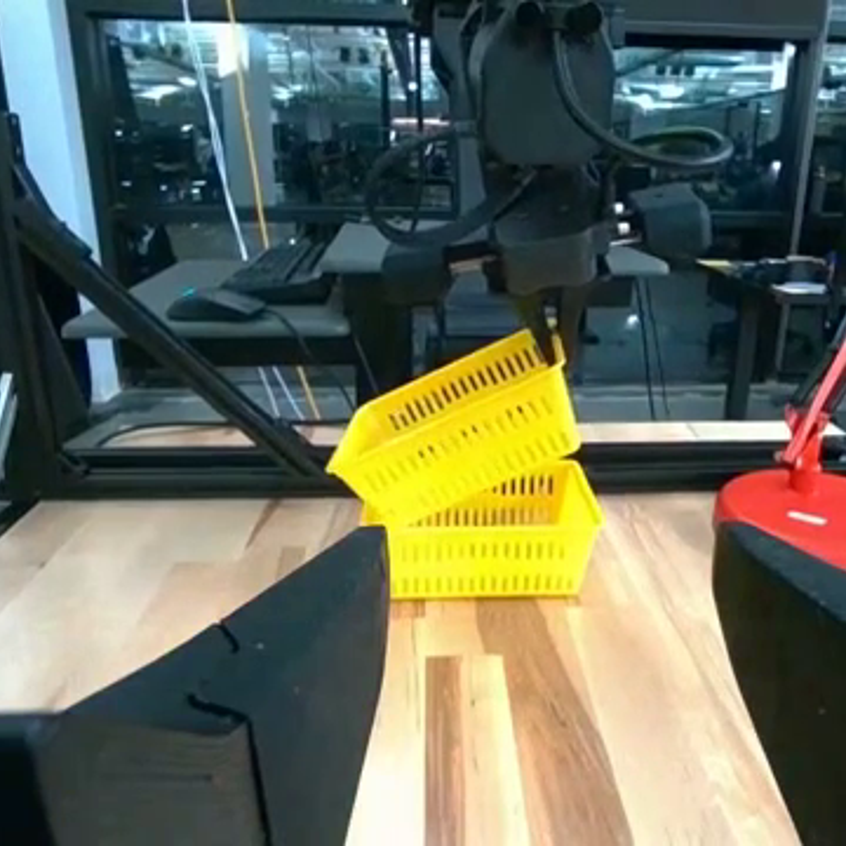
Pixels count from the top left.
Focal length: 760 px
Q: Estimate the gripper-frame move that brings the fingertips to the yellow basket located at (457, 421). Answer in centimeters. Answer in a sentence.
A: You'd move 3.1 centimetres to the left, 10.1 centimetres down and 32.3 centimetres forward.
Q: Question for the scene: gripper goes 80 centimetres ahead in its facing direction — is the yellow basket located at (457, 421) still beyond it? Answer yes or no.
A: no
